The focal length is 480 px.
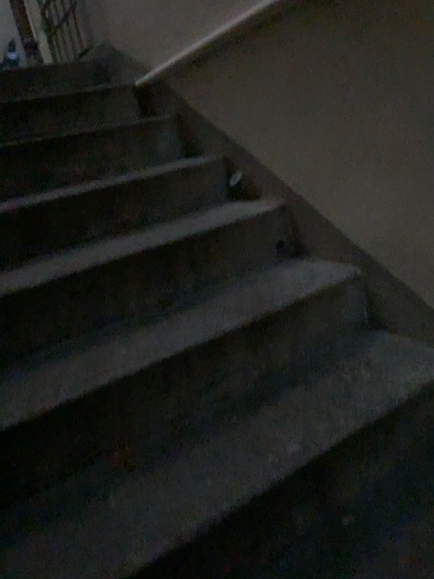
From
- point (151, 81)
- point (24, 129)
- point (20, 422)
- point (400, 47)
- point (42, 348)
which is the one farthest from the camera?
point (151, 81)

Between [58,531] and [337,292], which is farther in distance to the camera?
[337,292]

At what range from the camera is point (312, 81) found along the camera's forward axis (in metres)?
1.36

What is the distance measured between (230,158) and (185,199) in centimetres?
24

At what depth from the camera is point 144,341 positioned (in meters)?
1.18

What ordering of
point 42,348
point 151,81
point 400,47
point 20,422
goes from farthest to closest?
point 151,81 → point 42,348 → point 400,47 → point 20,422

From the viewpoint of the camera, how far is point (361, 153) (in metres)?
1.29

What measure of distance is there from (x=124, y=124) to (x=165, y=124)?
17 cm

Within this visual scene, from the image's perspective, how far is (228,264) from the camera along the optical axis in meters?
1.57

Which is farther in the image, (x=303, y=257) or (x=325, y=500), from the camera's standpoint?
(x=303, y=257)

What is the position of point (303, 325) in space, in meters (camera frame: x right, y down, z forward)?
(0.24, 0.12, 1.35)

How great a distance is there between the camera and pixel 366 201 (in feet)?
4.35

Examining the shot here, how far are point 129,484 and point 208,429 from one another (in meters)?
0.22

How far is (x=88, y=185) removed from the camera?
162 cm

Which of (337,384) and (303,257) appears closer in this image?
(337,384)

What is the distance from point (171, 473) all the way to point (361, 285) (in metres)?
0.78

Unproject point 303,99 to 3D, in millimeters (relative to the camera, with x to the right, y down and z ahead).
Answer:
(255, -538, 1417)

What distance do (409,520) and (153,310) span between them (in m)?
0.81

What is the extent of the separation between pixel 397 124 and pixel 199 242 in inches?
25.6

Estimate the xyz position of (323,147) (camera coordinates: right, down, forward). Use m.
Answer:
(0.31, -0.40, 1.41)

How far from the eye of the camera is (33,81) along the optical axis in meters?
2.27

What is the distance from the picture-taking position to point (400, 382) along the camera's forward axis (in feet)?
3.75

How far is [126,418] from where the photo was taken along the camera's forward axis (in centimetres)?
111
